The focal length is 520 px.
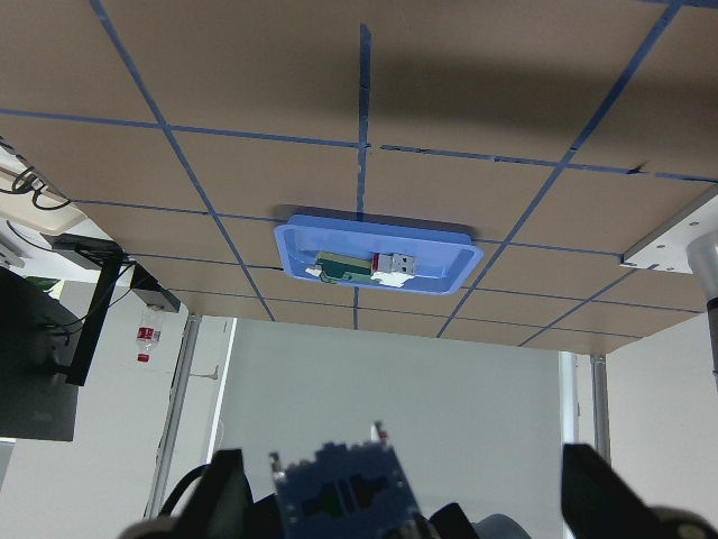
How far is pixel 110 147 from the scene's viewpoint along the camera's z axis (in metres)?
0.674

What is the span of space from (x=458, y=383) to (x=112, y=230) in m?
1.800

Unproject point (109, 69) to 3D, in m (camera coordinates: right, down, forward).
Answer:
(-0.263, -0.202, 0.530)

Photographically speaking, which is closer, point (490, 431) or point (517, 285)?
point (517, 285)

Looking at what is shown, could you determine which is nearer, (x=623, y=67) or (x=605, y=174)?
(x=623, y=67)

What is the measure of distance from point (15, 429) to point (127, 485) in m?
1.542

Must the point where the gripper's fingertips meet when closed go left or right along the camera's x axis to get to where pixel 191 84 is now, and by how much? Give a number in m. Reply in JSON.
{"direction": "left", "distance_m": 0.193}

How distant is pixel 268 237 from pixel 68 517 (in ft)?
7.219

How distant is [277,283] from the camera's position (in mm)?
1158

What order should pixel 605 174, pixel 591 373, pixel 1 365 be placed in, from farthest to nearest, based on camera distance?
pixel 591 373, pixel 1 365, pixel 605 174

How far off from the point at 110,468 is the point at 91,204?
78.86 inches

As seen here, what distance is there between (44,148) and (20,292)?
52.6 centimetres

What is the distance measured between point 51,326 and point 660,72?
1.268 m

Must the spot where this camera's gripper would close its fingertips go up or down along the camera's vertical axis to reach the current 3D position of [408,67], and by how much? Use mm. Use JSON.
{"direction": "up", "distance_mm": 247}

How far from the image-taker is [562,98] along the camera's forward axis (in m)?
0.510

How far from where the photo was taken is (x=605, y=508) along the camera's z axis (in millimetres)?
119

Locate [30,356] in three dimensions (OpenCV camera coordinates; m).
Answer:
(-0.716, 0.194, 1.105)

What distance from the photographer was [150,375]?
8.240 ft

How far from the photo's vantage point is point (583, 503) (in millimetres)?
132

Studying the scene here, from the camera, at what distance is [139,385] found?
2.498 m

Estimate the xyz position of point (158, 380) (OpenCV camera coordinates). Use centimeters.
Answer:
(-100.0, 55.2, 250.5)

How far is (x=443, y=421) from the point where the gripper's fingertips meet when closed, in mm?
2308

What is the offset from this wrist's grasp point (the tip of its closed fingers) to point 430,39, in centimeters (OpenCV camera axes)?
(4.6, -25.8, 29.5)

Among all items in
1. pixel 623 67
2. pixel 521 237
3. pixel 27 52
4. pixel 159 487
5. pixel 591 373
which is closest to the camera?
pixel 623 67

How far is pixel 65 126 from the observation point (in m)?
0.638

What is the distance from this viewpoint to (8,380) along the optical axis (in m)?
1.026

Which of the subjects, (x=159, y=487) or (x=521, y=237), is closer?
(x=521, y=237)
